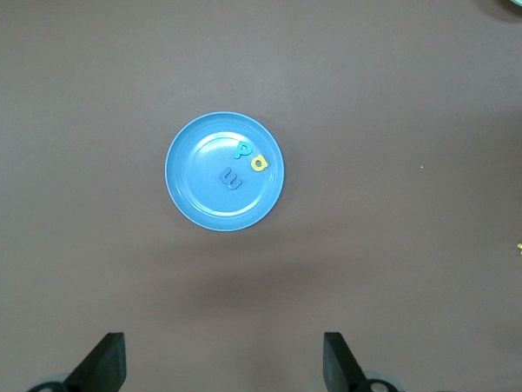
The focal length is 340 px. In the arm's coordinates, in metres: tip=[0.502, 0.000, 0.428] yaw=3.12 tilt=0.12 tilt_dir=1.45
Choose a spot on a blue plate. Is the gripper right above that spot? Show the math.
Blue plate: pixel (223, 164)
Where the gripper would land: (243, 198)
Gap right in the picture ≈ -0.033 m
Gap up in the picture ≈ 0.058 m
Picture right, in the arm's axes = (cos(yaw), sin(yaw)) = (cos(3.12), sin(3.12)) = (-1.000, 0.022)
Picture up, in the arm's axes = (-sin(yaw), cos(yaw)) = (-0.022, -1.000)
Move = gap right × picture right + gap up × picture up = -0.033 × (-1.000, 0.022) + 0.058 × (-0.022, -1.000) = (0.032, -0.059) m
New position = tip + move = (0.502, 0.000) + (0.032, -0.059) = (0.534, -0.059) m
Length of the move = √(0.032² + (-0.059)²) = 0.067 m
Lined up (within 0.02 m)? 0.067 ≥ 0.02, so no
